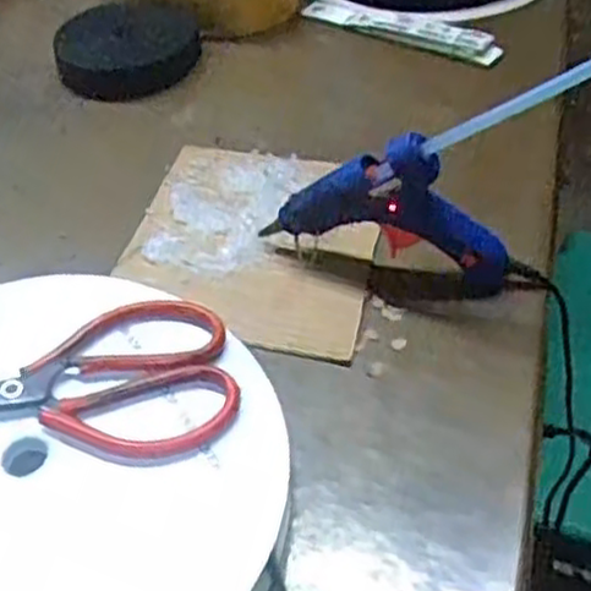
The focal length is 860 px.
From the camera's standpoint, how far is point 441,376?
1.590 feet

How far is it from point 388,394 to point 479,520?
0.265 feet

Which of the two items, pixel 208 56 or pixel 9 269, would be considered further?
pixel 208 56

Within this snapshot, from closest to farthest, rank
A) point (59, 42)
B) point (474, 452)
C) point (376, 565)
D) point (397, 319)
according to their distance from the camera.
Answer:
point (376, 565)
point (474, 452)
point (397, 319)
point (59, 42)

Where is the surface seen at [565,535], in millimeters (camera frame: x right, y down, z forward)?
(204, 182, 700)

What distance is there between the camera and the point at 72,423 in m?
0.419

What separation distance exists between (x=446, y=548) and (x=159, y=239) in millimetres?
261

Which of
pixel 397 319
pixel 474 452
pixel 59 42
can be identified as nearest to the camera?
pixel 474 452

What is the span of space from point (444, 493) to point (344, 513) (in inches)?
1.96

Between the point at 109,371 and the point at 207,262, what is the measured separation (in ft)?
0.398

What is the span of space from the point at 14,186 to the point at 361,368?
11.60 inches

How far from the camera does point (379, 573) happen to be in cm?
40.8

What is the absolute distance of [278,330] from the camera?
0.509 meters

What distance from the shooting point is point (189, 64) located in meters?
0.709

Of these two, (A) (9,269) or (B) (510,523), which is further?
(A) (9,269)

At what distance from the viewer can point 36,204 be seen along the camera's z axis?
58.8 centimetres

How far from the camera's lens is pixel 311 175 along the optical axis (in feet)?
1.944

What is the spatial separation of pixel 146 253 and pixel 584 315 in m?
0.529

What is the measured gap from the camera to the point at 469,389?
48.0cm

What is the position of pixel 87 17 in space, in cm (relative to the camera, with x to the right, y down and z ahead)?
(-17.3, -23.2, 69.6)

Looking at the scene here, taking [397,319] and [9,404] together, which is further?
[397,319]

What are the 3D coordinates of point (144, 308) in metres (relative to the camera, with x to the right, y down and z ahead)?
(-0.084, 0.008, 0.478)

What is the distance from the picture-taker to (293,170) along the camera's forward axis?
595 mm
